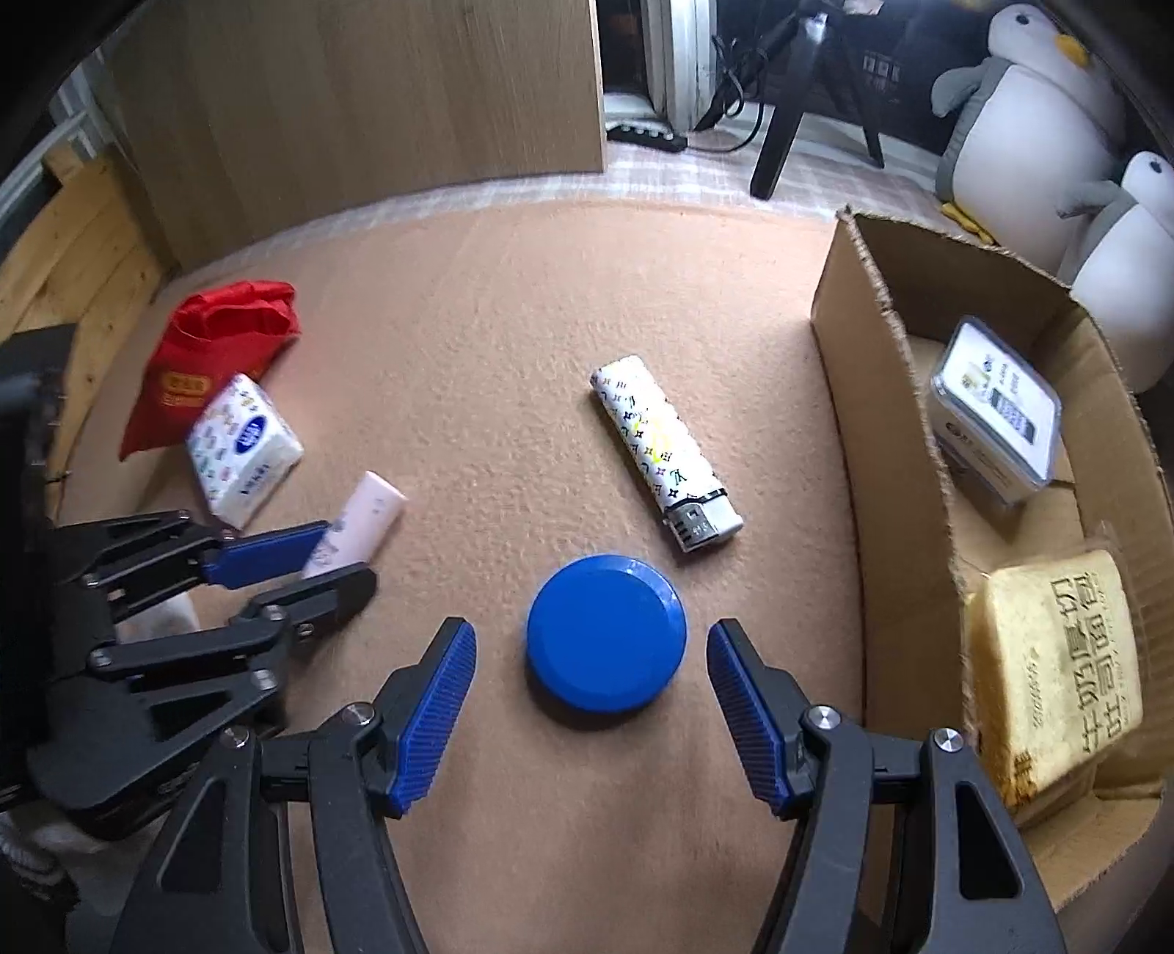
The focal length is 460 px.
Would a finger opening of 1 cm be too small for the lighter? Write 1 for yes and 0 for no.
1
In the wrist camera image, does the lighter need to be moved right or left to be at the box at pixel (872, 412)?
right
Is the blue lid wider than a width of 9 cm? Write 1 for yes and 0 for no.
0
